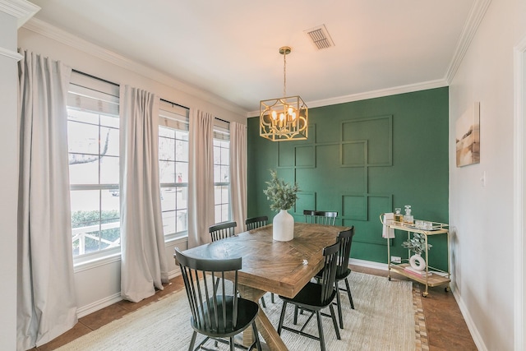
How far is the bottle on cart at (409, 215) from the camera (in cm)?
337.9
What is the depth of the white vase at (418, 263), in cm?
319.3
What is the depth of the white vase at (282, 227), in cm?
247.7
